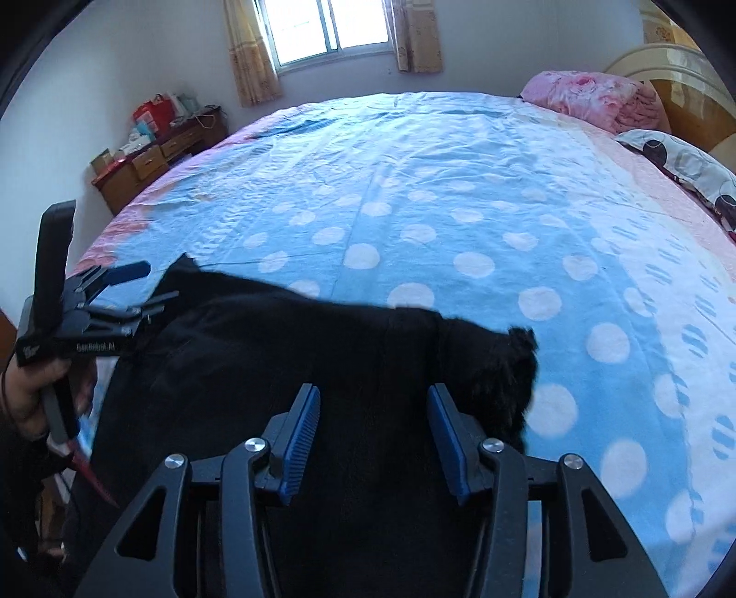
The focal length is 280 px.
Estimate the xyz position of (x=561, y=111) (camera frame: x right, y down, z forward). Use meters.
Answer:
(0.672, -0.722, 0.619)

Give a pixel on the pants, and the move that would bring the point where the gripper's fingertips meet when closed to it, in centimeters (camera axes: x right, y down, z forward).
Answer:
(321, 349), offset (-2.5, -2.1, 0.6)

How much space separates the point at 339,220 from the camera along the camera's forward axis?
0.870 feet

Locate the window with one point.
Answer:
[331,27]

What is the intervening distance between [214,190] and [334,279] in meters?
0.401

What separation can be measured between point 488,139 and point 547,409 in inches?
18.10

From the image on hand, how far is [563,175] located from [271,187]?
423 mm

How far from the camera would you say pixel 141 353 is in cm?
15.9

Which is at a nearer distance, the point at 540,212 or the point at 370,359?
the point at 370,359

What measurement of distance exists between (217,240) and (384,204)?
0.199 meters

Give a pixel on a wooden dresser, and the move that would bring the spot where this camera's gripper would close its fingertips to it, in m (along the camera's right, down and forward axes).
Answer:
[156, 161], offset (-1.417, -1.064, 1.117)

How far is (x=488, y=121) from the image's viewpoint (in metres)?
0.481

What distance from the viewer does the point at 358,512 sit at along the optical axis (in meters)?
0.092

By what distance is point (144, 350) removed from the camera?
0.523 feet

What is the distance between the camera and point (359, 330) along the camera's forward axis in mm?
134

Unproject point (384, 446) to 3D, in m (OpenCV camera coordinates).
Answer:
(0.006, 0.053, 0.107)

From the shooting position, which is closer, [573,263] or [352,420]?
[352,420]

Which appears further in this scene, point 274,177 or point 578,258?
point 274,177

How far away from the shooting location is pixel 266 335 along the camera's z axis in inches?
5.73

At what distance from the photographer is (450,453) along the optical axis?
0.255ft
